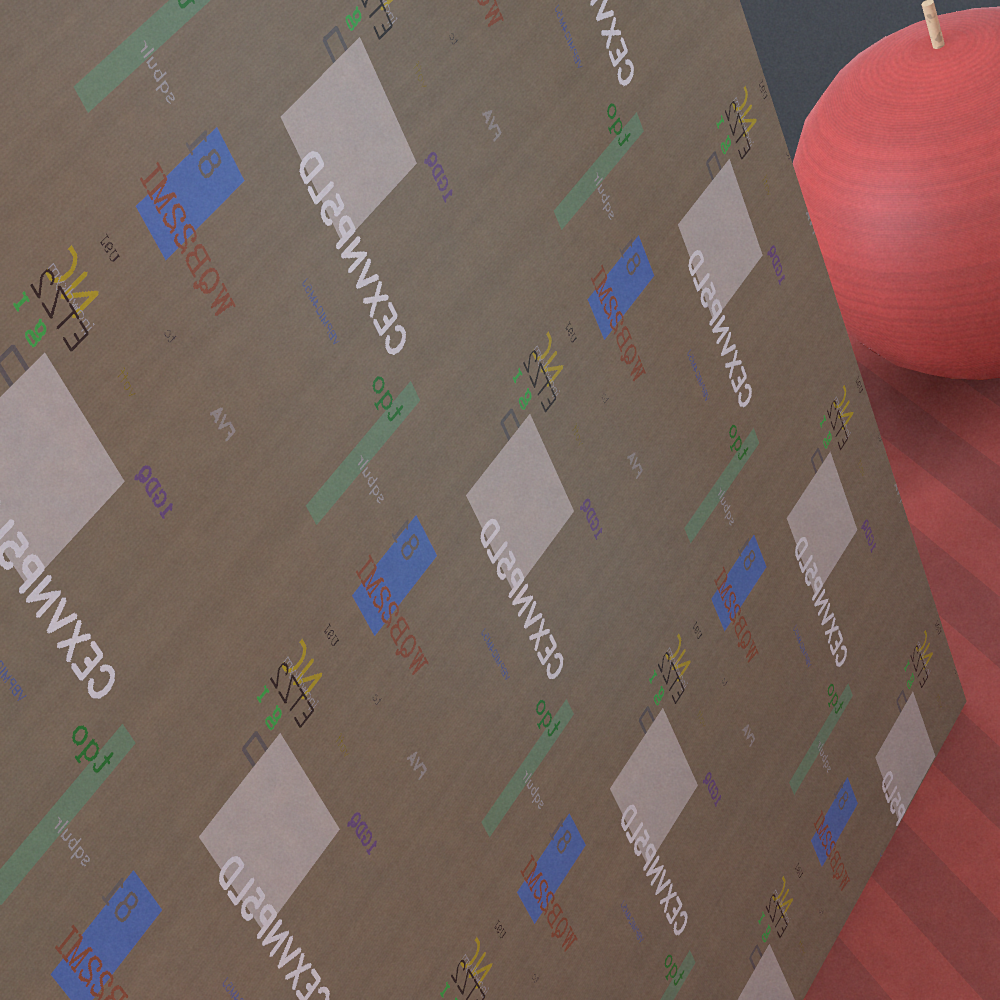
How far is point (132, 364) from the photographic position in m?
0.22

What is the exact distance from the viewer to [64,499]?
0.711 ft

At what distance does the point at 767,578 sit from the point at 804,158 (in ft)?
0.47

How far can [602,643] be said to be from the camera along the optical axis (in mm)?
297

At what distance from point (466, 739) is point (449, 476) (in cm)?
3.6

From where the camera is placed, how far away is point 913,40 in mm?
439

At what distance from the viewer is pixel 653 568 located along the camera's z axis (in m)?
0.31

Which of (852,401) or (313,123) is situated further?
(852,401)

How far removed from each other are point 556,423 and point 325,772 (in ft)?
0.20

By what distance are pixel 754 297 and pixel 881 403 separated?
0.534ft

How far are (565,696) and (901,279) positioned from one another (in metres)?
0.17

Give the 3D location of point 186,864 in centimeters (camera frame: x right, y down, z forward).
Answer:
(-3.6, 4.2, 23.7)

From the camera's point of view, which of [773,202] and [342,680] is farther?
[773,202]

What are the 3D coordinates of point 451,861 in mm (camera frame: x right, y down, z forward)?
(-6, 48, 276)

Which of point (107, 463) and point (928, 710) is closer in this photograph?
point (107, 463)

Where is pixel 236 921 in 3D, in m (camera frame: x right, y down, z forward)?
(-0.031, 0.050, 0.244)

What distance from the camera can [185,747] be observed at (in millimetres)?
235

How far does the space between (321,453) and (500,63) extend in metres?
0.06

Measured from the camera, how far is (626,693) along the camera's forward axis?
0.30 m

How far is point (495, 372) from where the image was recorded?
271 millimetres

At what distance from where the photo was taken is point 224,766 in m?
0.24

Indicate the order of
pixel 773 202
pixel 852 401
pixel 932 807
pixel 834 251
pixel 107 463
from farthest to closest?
pixel 834 251, pixel 932 807, pixel 852 401, pixel 773 202, pixel 107 463

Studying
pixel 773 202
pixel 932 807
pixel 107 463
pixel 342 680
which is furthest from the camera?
pixel 932 807
